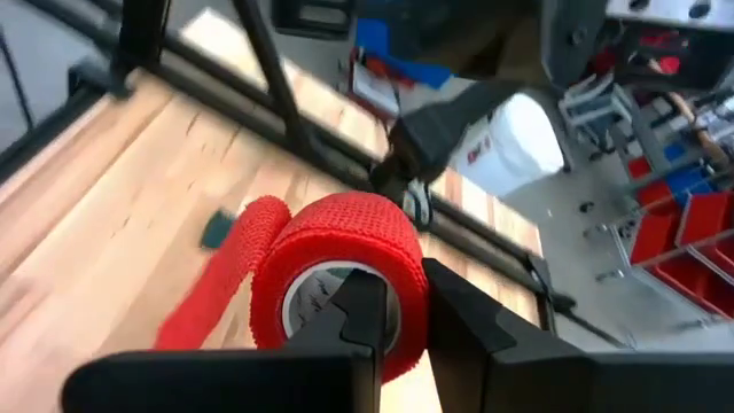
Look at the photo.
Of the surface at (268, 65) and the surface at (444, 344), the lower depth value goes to the surface at (444, 344).
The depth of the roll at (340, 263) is 0.09 meters.
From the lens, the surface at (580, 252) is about 2.72 meters away.
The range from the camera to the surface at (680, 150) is 2.73 meters.
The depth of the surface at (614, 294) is 2.69 meters.
